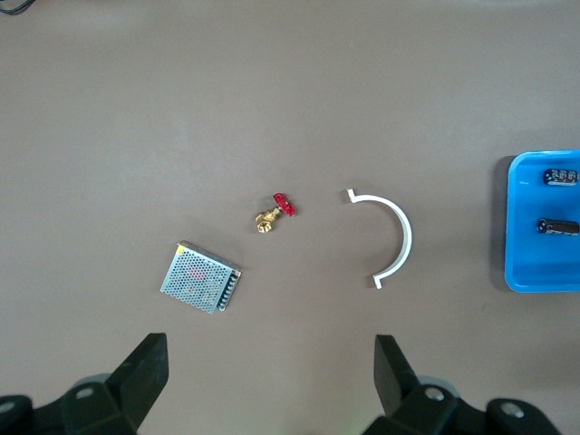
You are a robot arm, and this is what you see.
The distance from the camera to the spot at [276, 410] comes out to 726 mm.
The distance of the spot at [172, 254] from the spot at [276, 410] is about 389 mm.
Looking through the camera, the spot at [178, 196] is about 679 mm away.
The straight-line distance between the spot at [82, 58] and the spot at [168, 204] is 314 mm.
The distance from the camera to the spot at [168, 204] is 681 mm.
